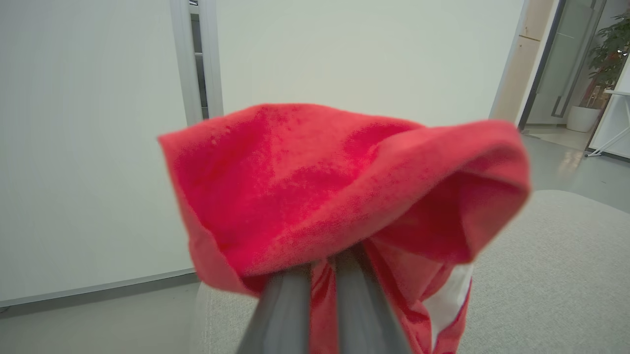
Q1. Determine whether the spot at pixel (576, 156) is located at a distance greater than 50 inches from the camera.
A1. yes

Q2. Camera-to-spot at pixel (167, 40) range? Answer in inches. Round it.
A2. Estimated at 20 inches.

Q3. Camera-to-spot at pixel (66, 97) range? Answer in inches. Round it.
A3. Estimated at 19 inches.

Q4. Tell me the distance from the viewpoint to the spot at pixel (57, 67). Answer in inches. Round it.
A4. Looks like 18 inches.

Q5. Which one is more in the foreground, the spot at pixel (154, 308) or the spot at pixel (132, 77)?
A5. The spot at pixel (132, 77) is closer.

